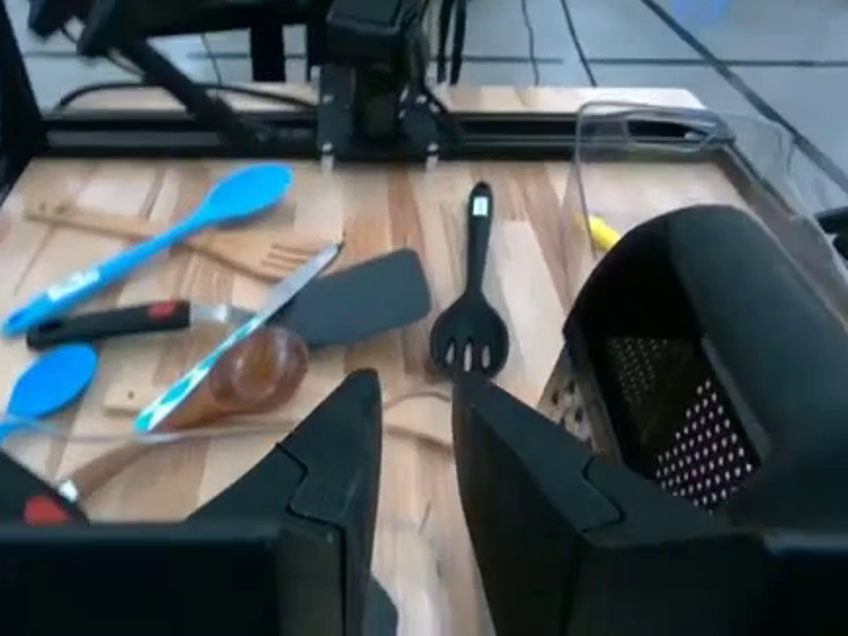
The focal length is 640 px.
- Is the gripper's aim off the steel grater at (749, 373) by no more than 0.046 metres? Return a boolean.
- False
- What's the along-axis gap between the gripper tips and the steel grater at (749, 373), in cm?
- About 4 centimetres along the axis.
